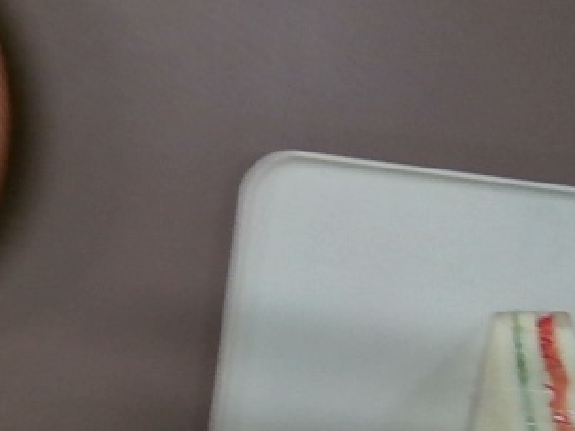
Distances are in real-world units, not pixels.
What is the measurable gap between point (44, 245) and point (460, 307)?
286 millimetres

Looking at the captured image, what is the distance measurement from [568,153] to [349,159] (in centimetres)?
13.7

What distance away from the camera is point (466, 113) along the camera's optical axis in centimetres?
48.4

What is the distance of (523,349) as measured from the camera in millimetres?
482

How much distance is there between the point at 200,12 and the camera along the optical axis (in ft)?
1.578

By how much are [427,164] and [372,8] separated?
10.3 centimetres

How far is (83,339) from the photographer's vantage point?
1.640 ft

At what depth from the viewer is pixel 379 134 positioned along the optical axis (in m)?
0.486

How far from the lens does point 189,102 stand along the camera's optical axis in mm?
485

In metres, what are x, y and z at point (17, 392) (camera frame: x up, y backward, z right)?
(-0.128, -0.504, -0.195)

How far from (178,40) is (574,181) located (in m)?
0.269

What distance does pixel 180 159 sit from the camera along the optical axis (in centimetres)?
48.9

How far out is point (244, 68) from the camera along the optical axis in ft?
1.587

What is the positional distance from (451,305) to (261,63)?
0.202 metres

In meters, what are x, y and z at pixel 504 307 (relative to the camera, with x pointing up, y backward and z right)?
(-0.062, -0.495, 0.143)

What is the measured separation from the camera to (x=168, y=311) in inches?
19.59

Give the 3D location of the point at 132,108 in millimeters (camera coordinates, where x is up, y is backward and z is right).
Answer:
(70, -486, -102)

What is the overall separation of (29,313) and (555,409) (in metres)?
0.354
